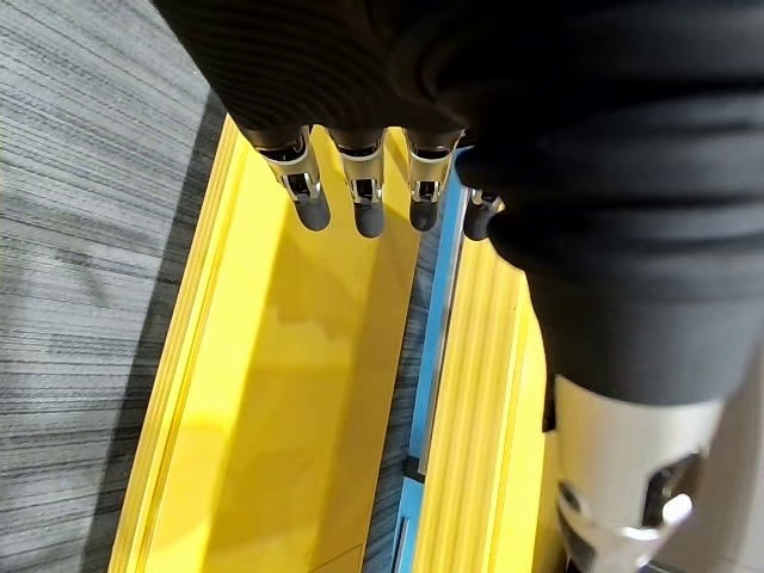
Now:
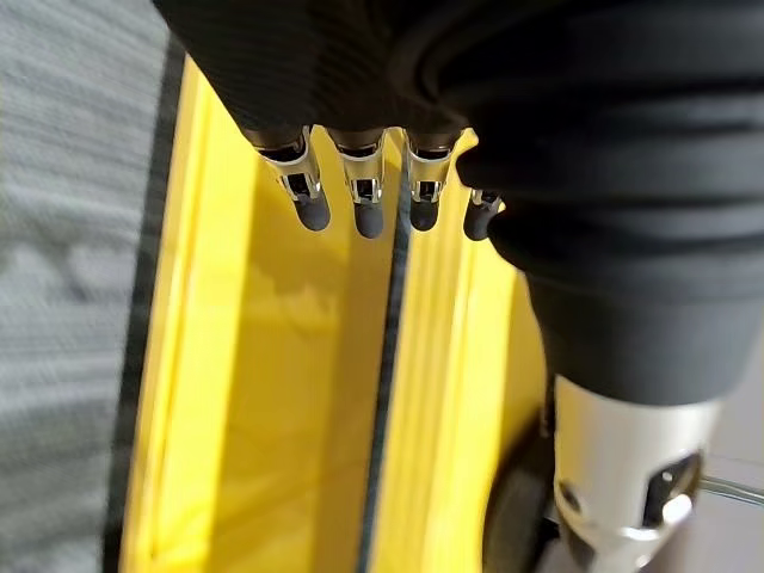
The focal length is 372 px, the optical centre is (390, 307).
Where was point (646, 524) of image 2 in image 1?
on the gripper
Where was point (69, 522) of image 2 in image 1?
out of view
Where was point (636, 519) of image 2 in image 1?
on the gripper
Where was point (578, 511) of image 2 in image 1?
on the gripper
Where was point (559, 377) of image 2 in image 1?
on the gripper
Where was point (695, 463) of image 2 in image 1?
on the gripper
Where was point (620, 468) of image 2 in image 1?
on the gripper
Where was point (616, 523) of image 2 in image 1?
on the gripper
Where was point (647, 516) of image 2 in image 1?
on the gripper
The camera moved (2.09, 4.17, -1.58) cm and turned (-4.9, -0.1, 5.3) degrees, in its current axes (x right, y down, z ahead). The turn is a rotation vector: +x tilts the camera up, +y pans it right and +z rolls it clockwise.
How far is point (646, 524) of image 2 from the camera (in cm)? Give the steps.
Same point in image 1: it moves with the camera, so can't triangulate
Depth by eye ≈ 7.1 cm
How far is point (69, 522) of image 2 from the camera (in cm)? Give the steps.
Same point in image 1: out of view, so can't triangulate
Depth by eye ≈ 35.4 cm
